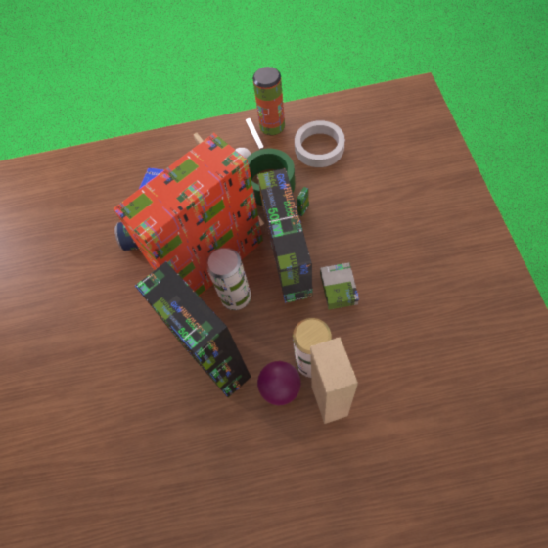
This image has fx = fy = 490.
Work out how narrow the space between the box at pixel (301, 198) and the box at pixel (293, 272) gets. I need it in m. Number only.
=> 0.013
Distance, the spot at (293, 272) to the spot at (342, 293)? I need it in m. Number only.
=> 0.113
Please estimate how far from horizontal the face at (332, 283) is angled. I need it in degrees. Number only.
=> 0
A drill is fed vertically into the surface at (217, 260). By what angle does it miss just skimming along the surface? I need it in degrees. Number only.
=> 90
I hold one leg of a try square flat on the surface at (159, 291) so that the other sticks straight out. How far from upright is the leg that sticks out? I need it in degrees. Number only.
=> 0
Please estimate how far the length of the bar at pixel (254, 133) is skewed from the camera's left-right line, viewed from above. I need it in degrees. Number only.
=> 69
